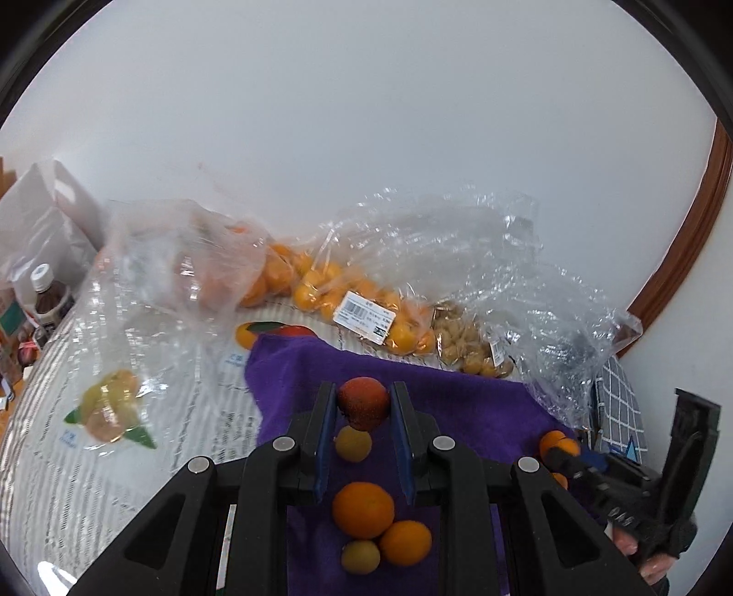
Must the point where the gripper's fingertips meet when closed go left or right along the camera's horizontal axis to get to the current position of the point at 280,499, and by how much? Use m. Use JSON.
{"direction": "left", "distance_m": 0.022}

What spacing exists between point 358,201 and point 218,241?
16.6 centimetres

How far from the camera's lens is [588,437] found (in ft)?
0.90

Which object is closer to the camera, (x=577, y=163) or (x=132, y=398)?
(x=132, y=398)

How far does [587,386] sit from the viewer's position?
0.29 m

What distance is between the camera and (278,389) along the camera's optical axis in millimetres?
190

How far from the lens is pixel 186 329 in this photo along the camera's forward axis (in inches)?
7.83

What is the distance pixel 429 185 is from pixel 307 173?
144 mm

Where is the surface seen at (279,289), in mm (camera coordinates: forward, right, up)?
(301, -91, 32)

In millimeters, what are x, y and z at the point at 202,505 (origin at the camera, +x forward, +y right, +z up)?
(51, -40, -47)

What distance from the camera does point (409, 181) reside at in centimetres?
30.0

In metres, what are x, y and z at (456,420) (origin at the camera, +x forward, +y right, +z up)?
(0.259, 0.094, -0.102)

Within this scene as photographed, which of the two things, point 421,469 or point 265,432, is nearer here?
point 421,469

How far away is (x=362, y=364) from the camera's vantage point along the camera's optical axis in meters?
0.23

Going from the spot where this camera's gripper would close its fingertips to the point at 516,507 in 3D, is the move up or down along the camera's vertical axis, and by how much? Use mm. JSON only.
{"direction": "down", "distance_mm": 17}

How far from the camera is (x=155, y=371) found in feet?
0.60

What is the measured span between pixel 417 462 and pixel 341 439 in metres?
0.13

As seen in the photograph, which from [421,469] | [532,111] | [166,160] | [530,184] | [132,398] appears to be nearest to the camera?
[421,469]

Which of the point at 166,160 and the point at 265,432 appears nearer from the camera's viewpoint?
the point at 265,432

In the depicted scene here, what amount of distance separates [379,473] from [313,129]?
0.34m

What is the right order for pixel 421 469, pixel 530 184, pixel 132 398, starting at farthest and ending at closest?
1. pixel 530 184
2. pixel 132 398
3. pixel 421 469

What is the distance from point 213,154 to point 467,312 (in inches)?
14.49

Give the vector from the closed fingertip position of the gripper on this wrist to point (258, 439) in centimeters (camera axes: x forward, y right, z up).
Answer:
(4.0, -7.0, -4.8)

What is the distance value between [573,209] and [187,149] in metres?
0.54

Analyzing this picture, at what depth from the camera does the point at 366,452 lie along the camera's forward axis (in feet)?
0.62

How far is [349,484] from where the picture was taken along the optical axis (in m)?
0.16

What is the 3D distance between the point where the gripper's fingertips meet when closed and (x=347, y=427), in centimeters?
8.0
